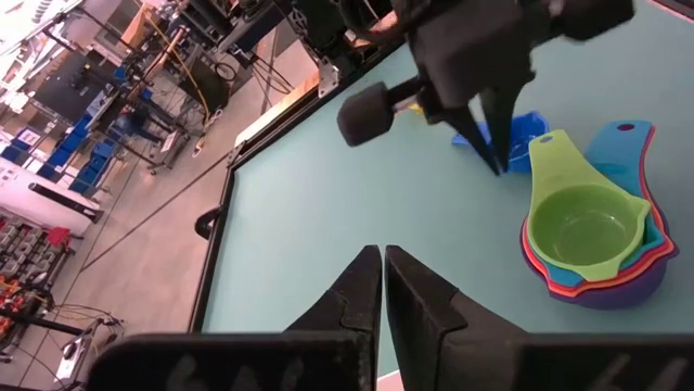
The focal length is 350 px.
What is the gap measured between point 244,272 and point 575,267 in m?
0.49

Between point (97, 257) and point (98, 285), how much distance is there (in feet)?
2.32

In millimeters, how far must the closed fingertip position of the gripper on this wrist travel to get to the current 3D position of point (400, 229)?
309

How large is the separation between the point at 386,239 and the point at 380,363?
13.9 centimetres

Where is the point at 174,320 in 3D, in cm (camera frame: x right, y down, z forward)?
(-119.1, 82.4, 236.1)

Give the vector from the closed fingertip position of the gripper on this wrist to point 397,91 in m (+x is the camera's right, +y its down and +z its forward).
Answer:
(0.023, -0.094, 0.135)

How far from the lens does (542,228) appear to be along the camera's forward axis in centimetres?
25.8

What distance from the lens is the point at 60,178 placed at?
15.184 feet

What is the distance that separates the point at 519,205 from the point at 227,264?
501 millimetres

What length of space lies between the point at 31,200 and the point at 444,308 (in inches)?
236.12

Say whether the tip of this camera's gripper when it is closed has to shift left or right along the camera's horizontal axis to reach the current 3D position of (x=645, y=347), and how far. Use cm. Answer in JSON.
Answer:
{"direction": "right", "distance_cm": 2.0}

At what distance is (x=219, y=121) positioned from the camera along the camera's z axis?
4.04 meters

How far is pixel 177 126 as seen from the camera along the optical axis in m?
4.34

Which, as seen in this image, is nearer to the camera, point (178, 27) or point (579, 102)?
point (579, 102)

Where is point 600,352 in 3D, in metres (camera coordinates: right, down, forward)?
(0.025, 0.015, 0.035)

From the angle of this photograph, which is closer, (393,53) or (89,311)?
(393,53)

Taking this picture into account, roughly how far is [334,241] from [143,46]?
14.113ft

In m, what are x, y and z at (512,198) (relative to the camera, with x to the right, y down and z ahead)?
(0.160, -0.001, 0.345)

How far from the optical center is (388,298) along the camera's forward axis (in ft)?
0.30

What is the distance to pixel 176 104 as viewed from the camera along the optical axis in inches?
170.71

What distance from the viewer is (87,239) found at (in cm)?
505.0

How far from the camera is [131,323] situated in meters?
2.74

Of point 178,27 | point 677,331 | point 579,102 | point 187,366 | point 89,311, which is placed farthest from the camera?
point 178,27

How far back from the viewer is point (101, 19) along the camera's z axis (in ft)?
12.25

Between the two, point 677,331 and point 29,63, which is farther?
point 29,63

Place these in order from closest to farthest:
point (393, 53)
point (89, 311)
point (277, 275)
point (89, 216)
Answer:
point (277, 275) → point (393, 53) → point (89, 311) → point (89, 216)

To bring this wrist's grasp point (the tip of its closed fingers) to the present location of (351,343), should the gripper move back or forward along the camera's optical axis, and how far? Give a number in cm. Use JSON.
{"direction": "back", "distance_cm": 7.5}
